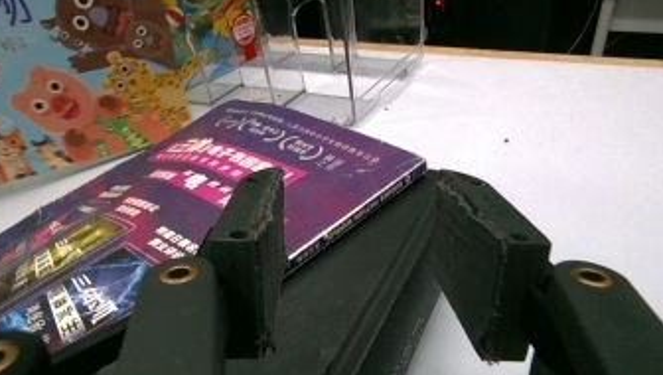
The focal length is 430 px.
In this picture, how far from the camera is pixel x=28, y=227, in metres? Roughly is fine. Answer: 0.25
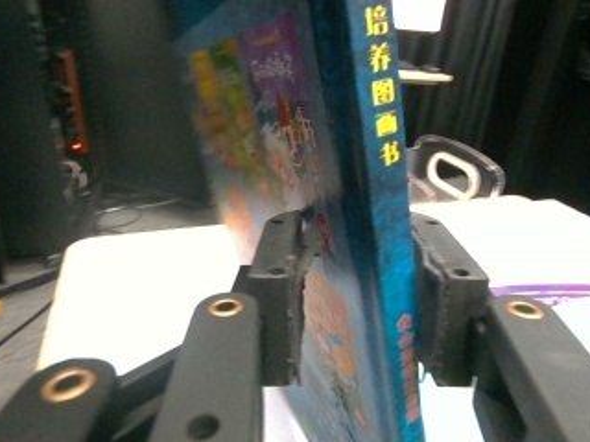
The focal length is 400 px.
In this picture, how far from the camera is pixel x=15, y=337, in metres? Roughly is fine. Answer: 1.20
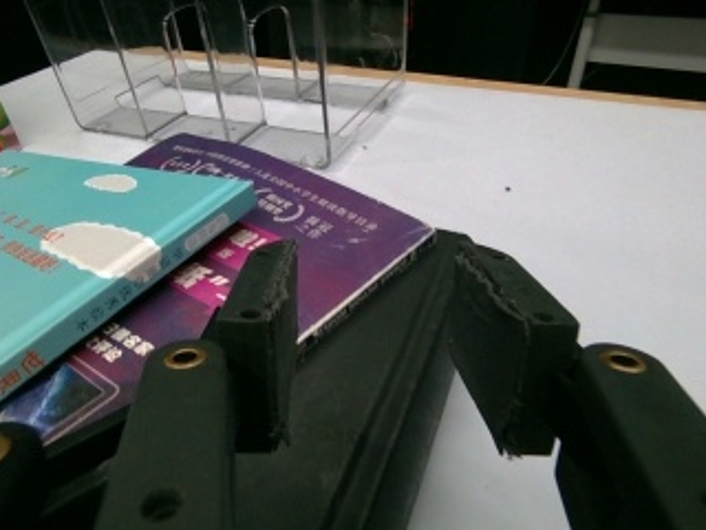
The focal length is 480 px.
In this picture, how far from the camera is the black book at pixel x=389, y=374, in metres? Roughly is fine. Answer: 0.14
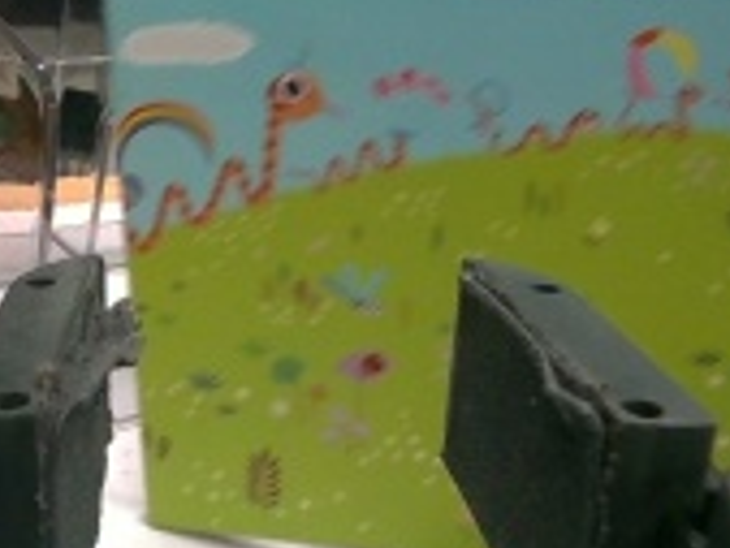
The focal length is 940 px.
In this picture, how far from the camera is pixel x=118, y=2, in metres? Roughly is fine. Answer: 0.21
